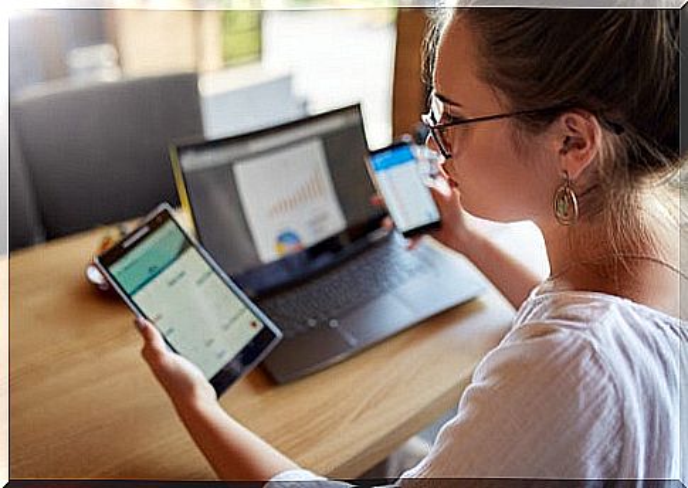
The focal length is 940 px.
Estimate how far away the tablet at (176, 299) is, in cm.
96.8
